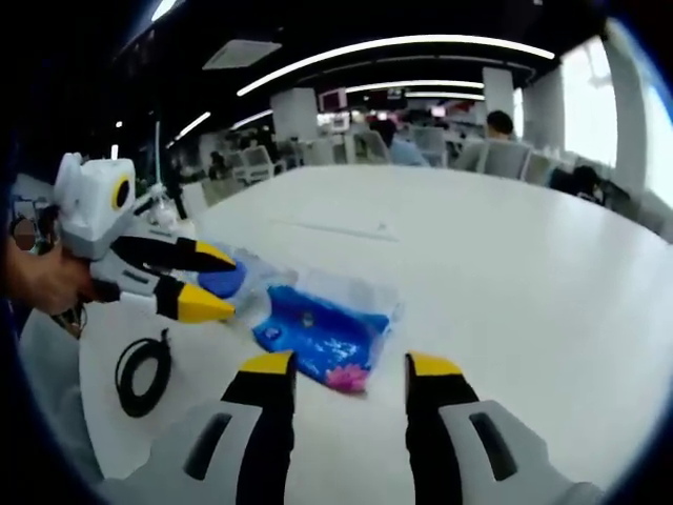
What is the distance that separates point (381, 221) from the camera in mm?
416

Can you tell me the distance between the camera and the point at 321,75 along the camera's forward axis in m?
4.249

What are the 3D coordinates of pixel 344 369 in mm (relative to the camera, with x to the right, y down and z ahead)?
(-2, 94, 168)

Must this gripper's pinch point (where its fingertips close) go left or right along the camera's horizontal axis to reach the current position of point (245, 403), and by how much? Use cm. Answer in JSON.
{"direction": "left", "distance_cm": 4.8}

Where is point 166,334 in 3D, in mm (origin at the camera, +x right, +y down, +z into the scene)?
(-241, 105, 213)

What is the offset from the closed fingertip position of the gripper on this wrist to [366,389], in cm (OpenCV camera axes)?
(0.5, 5.5, 3.2)

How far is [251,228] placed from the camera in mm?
474

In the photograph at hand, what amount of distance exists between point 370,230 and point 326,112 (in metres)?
3.496

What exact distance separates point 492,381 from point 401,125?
3.378 metres

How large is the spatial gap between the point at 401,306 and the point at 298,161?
3799mm

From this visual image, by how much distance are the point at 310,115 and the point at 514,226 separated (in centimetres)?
599.5

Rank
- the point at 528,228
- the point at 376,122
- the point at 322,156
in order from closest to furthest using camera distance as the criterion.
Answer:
the point at 528,228
the point at 376,122
the point at 322,156

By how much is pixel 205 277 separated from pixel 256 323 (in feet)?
0.490

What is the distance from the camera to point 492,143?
109.3cm

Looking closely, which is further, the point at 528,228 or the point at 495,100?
the point at 495,100

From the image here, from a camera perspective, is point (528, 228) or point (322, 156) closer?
point (528, 228)

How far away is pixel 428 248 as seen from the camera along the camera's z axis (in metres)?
0.321

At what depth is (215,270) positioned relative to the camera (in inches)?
7.83

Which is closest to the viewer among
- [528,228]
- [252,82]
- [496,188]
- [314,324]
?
[314,324]

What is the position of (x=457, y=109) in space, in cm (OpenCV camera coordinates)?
(275.0, -359.9, 411.2)

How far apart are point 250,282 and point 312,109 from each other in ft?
19.955

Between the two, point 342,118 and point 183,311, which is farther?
point 342,118

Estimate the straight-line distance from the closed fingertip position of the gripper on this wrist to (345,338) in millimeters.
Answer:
67

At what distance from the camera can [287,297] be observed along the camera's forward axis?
0.211m

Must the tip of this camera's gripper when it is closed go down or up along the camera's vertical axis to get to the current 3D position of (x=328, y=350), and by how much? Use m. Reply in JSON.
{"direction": "down", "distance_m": 0.029}

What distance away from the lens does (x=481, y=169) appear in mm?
1241

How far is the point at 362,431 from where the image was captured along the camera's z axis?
0.129 meters
